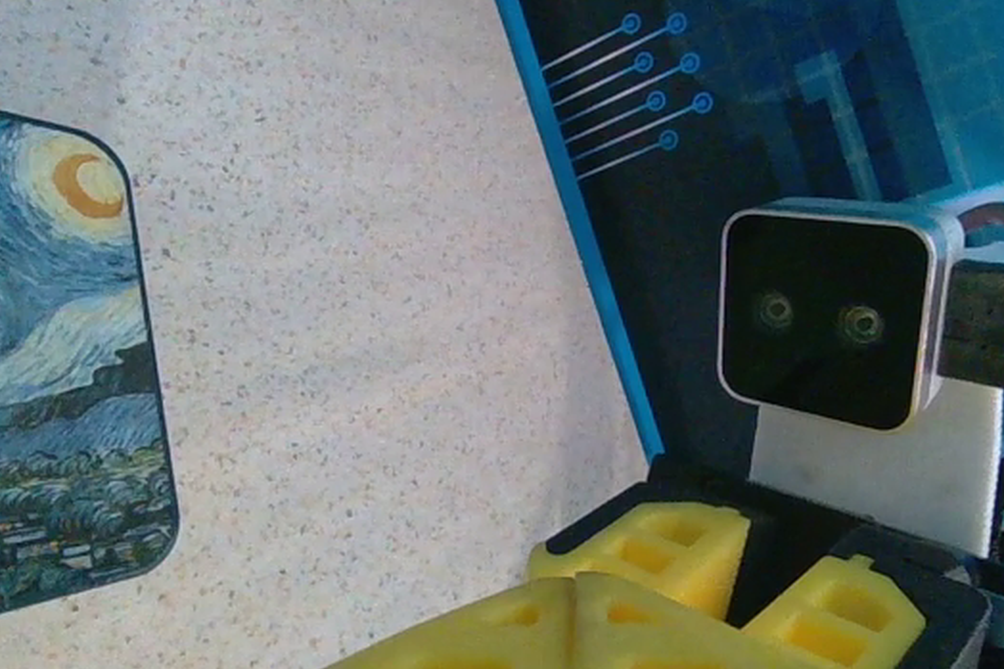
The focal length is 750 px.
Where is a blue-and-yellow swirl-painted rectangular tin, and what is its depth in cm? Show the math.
Position in the image: (45, 365)
Endpoints: (64, 127), (64, 595)
Apparent span = 595 - 127 = 468 px
Actual span ≈ 12.8 cm
Depth = focal length × actual span / apparent span = 750 × 12.8 / 468 = 20.5 cm
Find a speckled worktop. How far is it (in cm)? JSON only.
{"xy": [334, 171], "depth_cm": 41.8}
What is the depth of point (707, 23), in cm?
64.4
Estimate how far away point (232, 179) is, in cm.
35.4
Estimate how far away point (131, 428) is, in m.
0.20
